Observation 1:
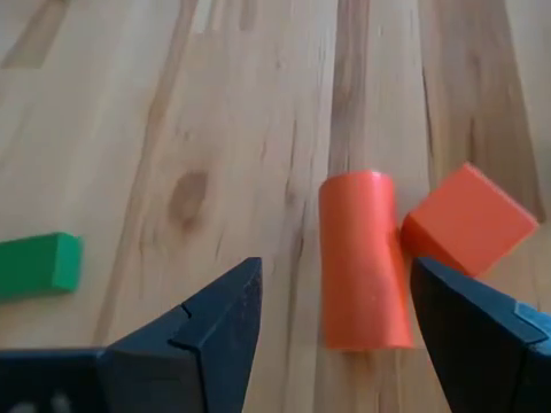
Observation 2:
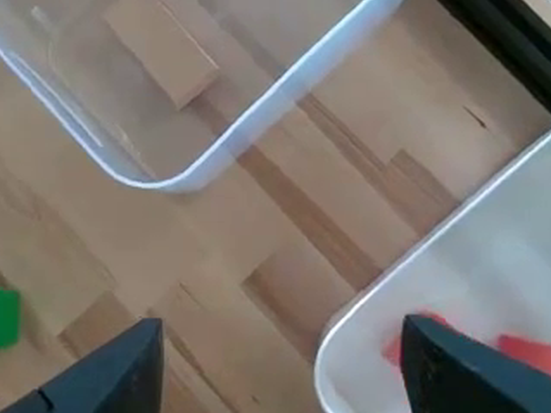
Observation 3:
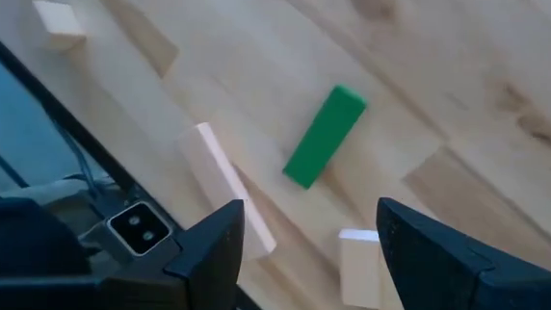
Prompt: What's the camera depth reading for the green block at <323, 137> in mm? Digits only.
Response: 215

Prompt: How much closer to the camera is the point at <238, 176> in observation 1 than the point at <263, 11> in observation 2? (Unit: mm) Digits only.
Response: 138

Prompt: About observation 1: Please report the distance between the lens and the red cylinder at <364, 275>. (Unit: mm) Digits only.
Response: 119

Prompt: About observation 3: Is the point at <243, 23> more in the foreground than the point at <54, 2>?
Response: Yep.

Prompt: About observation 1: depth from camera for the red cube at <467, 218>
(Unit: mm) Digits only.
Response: 117

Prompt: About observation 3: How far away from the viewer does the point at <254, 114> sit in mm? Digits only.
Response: 241

